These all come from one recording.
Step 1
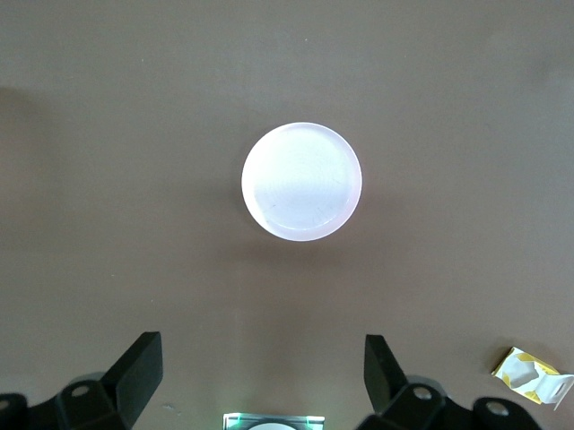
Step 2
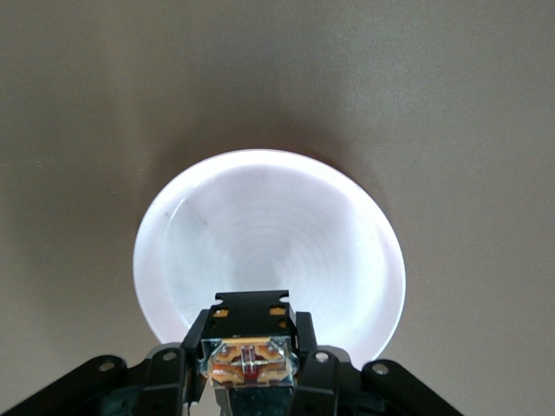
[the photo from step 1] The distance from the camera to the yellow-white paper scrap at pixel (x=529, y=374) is 24.8 inches.
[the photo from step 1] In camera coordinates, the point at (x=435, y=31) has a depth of 19.6 inches.
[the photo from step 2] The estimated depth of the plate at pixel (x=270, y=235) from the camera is 9.0 inches.
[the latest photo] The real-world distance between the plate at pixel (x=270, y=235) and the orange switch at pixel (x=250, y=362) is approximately 4.5 inches.
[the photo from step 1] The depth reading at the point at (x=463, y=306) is 24.0 inches.
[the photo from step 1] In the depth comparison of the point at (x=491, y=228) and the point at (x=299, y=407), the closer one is the point at (x=491, y=228).
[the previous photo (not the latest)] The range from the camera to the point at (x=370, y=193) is 21.9 inches.
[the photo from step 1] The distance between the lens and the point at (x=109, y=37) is 19.5 inches.
